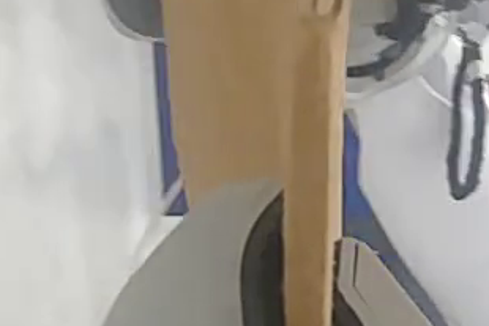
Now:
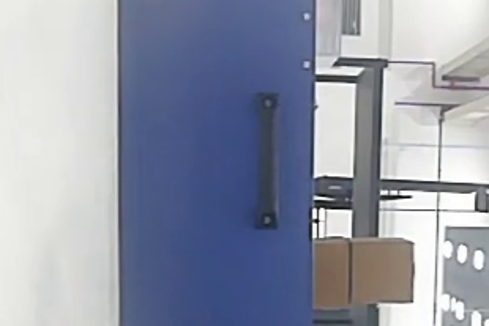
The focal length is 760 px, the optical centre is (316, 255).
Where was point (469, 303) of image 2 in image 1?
out of view
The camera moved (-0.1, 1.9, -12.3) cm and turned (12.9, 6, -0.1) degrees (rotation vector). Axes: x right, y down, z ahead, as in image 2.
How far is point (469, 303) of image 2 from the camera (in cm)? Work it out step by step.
Match in image 1: out of view, so can't triangulate
Depth ≈ 697.9 cm
